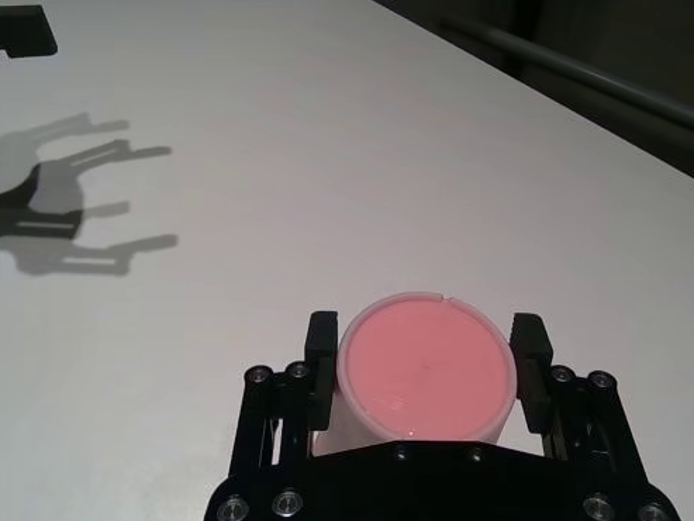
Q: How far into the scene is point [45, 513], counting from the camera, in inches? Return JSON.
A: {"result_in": 9.2}
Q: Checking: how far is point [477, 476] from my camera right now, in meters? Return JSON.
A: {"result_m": 0.107}
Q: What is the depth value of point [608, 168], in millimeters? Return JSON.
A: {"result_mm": 367}
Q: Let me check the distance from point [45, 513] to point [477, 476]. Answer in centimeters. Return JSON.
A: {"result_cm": 20.6}
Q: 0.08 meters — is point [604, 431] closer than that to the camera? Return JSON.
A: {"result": false}
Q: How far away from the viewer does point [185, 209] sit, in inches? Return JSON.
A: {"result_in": 13.6}
